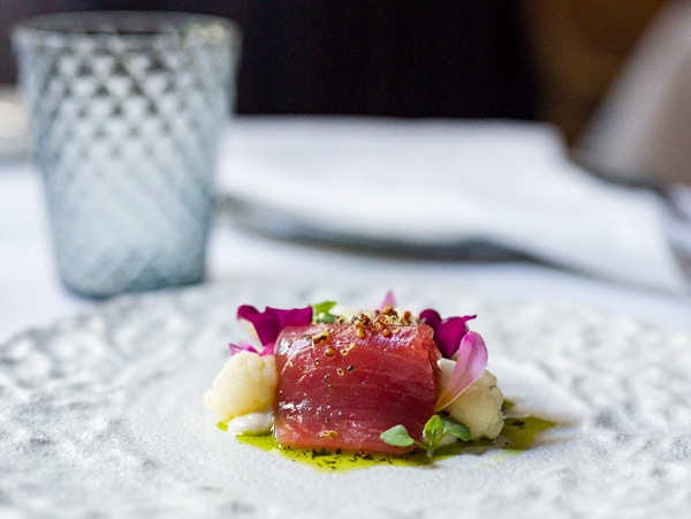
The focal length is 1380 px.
the raw tuna slice at (354, 385) observed depth (m): 0.37
true width of the raw tuna slice at (354, 385) (m): 0.04
the glass rim at (122, 29) maximum length (m): 0.08
